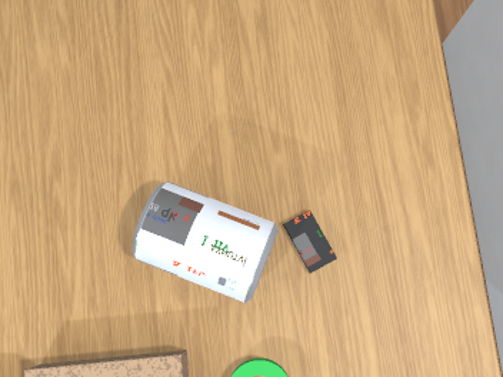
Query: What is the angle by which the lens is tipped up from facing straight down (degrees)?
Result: 9
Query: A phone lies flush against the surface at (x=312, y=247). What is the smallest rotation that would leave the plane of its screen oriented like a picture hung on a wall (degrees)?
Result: 90
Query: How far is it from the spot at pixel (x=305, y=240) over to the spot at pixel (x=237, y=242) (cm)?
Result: 9
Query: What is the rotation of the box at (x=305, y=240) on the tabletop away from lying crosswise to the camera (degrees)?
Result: 61
